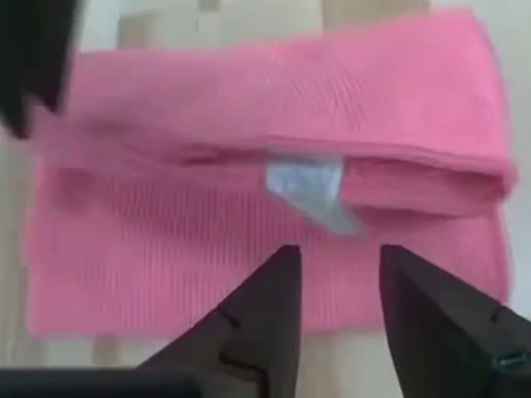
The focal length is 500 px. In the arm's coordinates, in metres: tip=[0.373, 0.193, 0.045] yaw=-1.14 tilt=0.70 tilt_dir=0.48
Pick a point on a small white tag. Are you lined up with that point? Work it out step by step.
Small white tag: at (303, 179)
Where the gripper would land if lowered straight down: (332, 292)
Gap right in the picture ≈ -0.008 m
Gap up in the picture ≈ 0.023 m
Picture right, in the arm's axes = (cos(yaw), sin(yaw)) = (cos(-1.14), sin(-1.14)) = (0.418, -0.909)
Picture up, in the arm's axes = (-sin(yaw), cos(yaw)) = (0.909, 0.418)
Move = gap right × picture right + gap up × picture up = -0.008 × (0.418, -0.909) + 0.023 × (0.909, 0.418) = (0.018, 0.017) m
Goal = tip + move = (0.373, 0.193) + (0.018, 0.017) = (0.391, 0.210) m
Length of the move = √(0.018² + 0.017²) = 0.025 m
Lined up (within 0.02 m)? 0.025 ≥ 0.02, so no
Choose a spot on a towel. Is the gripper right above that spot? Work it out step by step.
Towel: at (160, 220)
Where the gripper would land if lowered straight down: (332, 292)
Gap right in the picture ≈ -0.060 m
Gap up in the picture ≈ 0.025 m
Picture right, in the arm's axes = (cos(yaw), sin(yaw)) = (cos(-1.14), sin(-1.14)) = (0.418, -0.909)
Picture up, in the arm's axes = (-sin(yaw), cos(yaw)) = (0.909, 0.418)
Move = gap right × picture right + gap up × picture up = -0.060 × (0.418, -0.909) + 0.025 × (0.909, 0.418) = (-0.002, 0.065) m
Goal = tip + move = (0.373, 0.193) + (-0.002, 0.065) = (0.371, 0.258) m
Length of the move = √((-0.002)² + 0.065²) = 0.065 m
Lined up (within 0.02 m)? 0.065 ≥ 0.02, so no
